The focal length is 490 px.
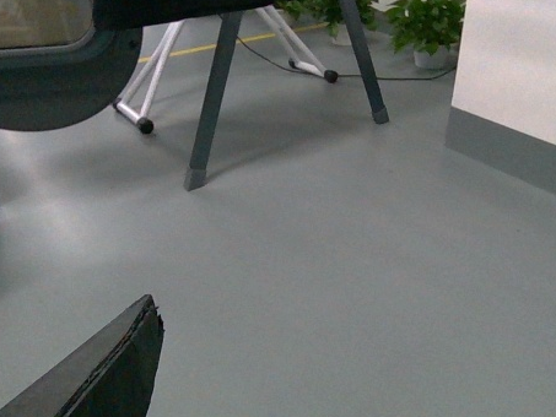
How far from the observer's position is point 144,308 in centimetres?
9.6

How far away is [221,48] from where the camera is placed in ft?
3.623

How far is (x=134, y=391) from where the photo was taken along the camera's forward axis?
0.294 ft

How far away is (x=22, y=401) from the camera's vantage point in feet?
0.242

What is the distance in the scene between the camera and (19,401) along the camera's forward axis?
0.072 meters

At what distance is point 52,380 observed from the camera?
0.078m
